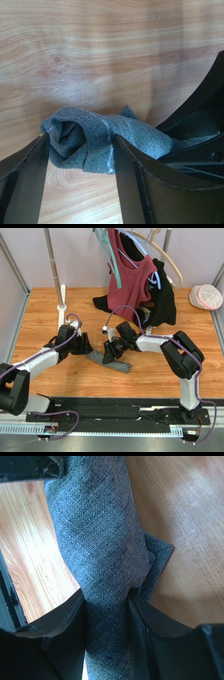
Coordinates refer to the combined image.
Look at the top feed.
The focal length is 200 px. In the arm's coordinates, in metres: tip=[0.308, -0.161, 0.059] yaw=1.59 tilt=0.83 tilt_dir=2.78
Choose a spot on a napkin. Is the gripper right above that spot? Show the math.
Napkin: at (86, 140)
Spot straight below the gripper: (77, 137)
Error right in the picture ≈ 0.007 m
Error up in the picture ≈ -0.002 m
Picture right, in the arm's axes = (cos(yaw), sin(yaw)) = (cos(1.59), sin(1.59)) = (-0.019, 1.000)
Picture up, in the arm's axes = (-sin(yaw), cos(yaw)) = (-1.000, -0.019)
Move = error right × picture right + error up × picture up = 0.007 × (-0.019, 1.000) + (-0.002) × (-1.000, -0.019) = (0.002, 0.007) m
New position = tip + move = (0.308, -0.161) + (0.002, 0.007) = (0.310, -0.154) m
Length of the move = √(0.002² + 0.007²) = 0.007 m
Lined up (within 0.02 m)? 0.007 < 0.02, so yes
